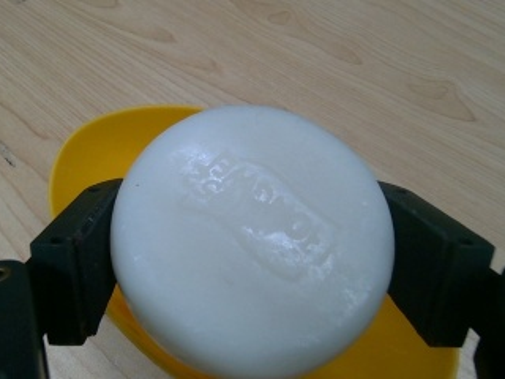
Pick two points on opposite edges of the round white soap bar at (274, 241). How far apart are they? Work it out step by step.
Real span ≈ 6.0 cm
Edge pixels: (112, 241), (392, 241)
Apparent span = 392 − 112 = 280 px
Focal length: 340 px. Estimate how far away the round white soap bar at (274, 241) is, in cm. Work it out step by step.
Depth = focal length × real span ÷ apparent span = 340 × 6.0 ÷ 280 = 7.3 cm
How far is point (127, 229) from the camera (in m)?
0.074
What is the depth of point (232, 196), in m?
0.073
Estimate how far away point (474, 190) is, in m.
0.166
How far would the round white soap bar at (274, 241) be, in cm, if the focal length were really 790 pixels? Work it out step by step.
Depth = focal length × real span ÷ apparent span = 790 × 6.0 ÷ 280 = 16.9 cm
